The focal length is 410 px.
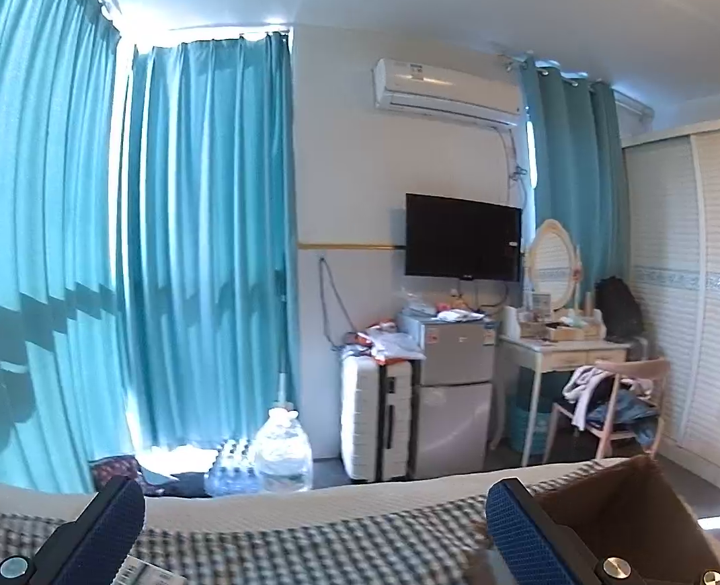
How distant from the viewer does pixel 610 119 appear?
246.0cm

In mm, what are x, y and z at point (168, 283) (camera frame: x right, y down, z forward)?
(-1010, -73, 2051)

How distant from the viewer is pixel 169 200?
2.025m

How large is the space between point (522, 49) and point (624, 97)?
1.064 metres

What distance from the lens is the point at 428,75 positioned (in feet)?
6.847

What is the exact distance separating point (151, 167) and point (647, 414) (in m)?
2.750

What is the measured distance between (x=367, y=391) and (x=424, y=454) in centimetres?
47.6

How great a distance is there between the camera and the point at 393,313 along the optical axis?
88.42 inches

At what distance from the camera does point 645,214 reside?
2.376m

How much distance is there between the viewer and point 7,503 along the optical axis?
1.283 feet

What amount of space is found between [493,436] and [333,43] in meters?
2.504

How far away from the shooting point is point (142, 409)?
1993 mm

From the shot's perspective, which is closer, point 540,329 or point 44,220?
point 44,220

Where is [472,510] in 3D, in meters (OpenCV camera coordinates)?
(0.174, 0.311, 0.537)

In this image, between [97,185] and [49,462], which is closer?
[49,462]

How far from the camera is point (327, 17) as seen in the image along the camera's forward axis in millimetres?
2016

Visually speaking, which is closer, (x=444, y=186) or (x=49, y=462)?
(x=49, y=462)
